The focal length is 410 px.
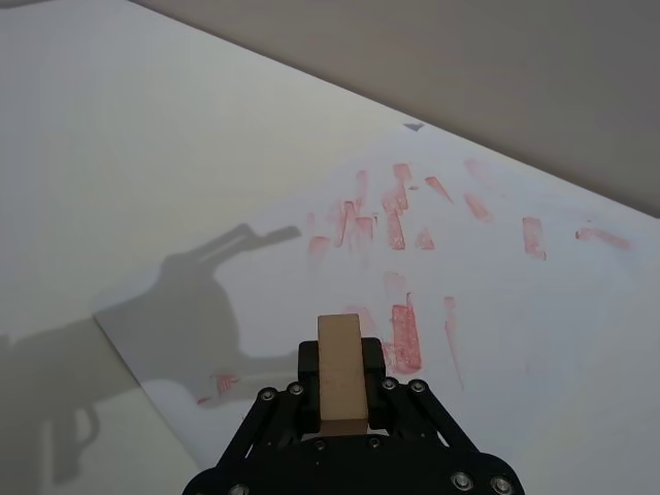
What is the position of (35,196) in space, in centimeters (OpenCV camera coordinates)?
(-20.7, -3.6, 28.5)

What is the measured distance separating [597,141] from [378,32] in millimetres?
199

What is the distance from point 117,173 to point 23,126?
0.12 meters

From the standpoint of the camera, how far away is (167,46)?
1.528 feet

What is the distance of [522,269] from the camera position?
0.839ft

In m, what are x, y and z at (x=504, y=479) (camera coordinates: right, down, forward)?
(0.043, 0.056, 0.097)

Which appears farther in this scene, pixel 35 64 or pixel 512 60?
pixel 35 64

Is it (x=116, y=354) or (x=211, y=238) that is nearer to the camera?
(x=116, y=354)

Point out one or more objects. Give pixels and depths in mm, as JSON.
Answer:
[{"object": "stamp", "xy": [340, 368], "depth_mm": 153}, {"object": "thick red imprint", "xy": [404, 335], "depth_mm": 221}]

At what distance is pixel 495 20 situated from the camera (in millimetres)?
291

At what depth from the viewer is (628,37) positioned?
0.25m

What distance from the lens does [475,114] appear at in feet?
1.12

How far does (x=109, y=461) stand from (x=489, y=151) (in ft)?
1.09

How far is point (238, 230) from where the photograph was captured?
0.27 m

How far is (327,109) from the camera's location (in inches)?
14.89

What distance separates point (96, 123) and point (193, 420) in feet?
0.95

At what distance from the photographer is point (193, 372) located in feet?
0.66
